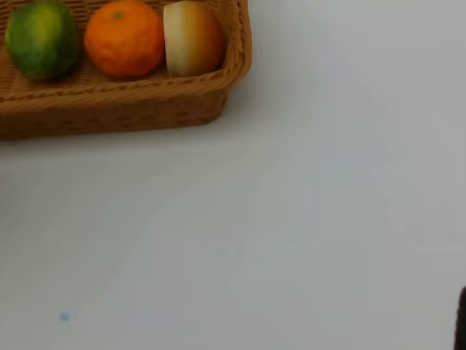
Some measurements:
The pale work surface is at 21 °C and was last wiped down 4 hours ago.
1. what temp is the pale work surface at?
The pale work surface is at 21 °C.
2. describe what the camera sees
A brown wicker basket holding a green fruit, an orange fruit and a rounded tan-and-cream item sits at the top left of a mostly empty pale surface.
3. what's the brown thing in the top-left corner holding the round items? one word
Basket
4. Give the lateral move that would center the gripper on the light basket located at (x=233, y=4).
1.1 in to the right
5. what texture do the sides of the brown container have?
woven, wicker-like
